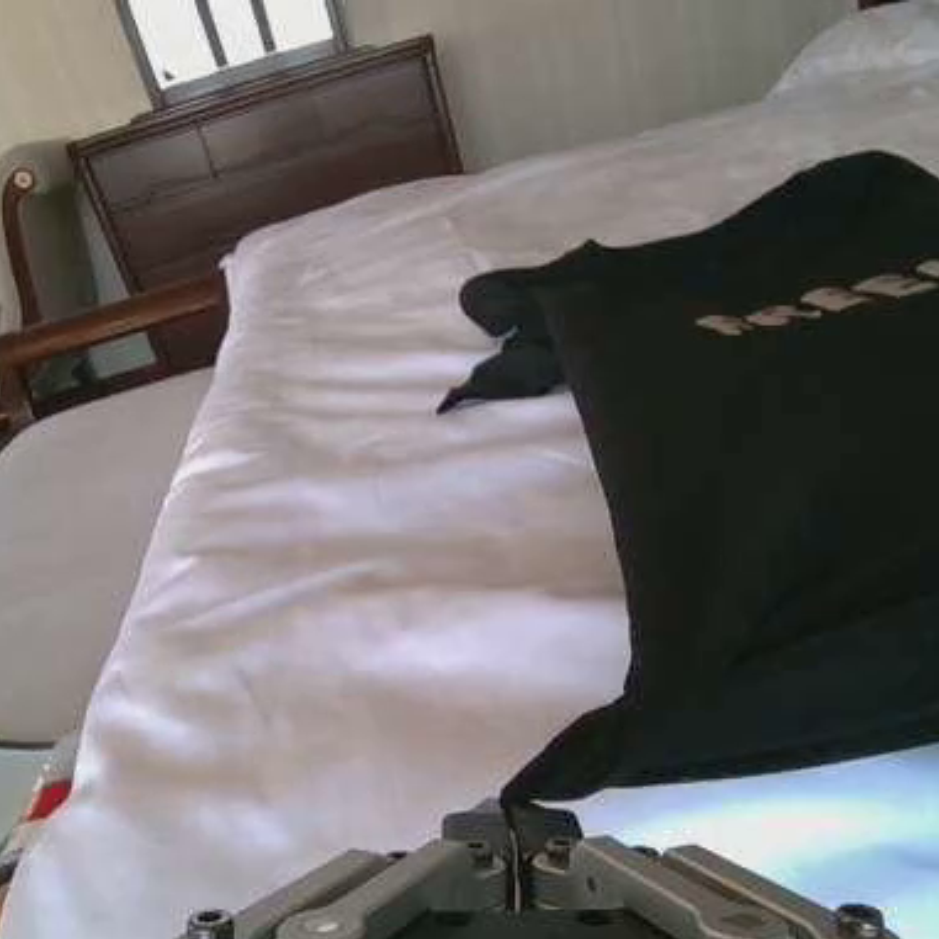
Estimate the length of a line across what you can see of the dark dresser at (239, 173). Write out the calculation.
Actual span: about 112.6 cm
Edges: (103, 219), (444, 106)
Apparent span = sqrt((444 - 103)^2 + (219 - 106)^2) = 359 px
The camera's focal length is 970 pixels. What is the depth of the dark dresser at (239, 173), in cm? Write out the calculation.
Depth = focal length * actual span / apparent span = 970 * 112.6 / 359 = 304.2 cm
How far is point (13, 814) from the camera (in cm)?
66.8
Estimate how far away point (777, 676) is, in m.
0.297
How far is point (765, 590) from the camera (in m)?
0.339
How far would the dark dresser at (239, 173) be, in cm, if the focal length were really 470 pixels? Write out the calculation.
Depth = focal length * actual span / apparent span = 470 * 112.6 / 359 = 147.4 cm
